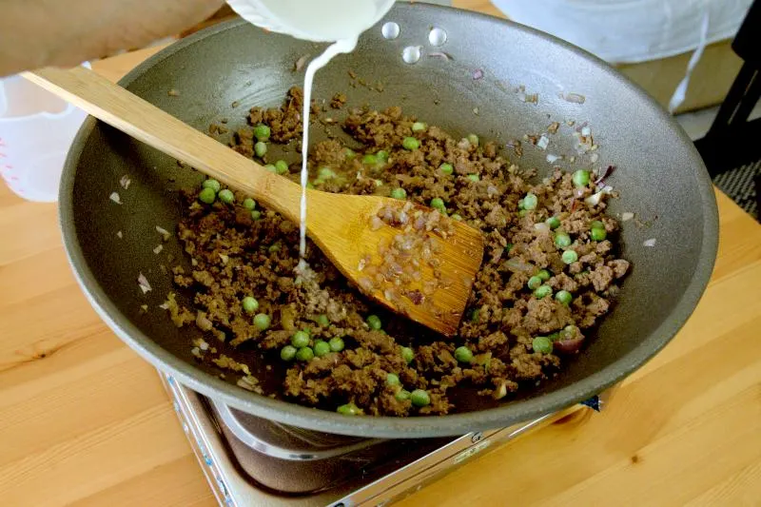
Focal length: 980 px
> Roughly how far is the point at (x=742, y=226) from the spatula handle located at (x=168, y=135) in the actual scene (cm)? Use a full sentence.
The actual distance between the point at (x=742, y=226) and the spatula handle located at (x=168, y=135) is close to 39.4 cm.
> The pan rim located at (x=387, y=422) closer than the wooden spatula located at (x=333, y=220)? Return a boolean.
True
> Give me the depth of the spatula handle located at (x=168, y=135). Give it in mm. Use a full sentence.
The depth of the spatula handle located at (x=168, y=135) is 547 mm.
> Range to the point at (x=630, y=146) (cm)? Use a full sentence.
Seen from the camera, the point at (x=630, y=146) lies at a depth of 59.5 cm.
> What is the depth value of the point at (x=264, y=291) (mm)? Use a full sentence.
Along the camera's viewing axis, the point at (x=264, y=291) is 590 mm out.
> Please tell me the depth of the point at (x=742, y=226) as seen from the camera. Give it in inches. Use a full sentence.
The point at (x=742, y=226) sits 26.6 in from the camera.
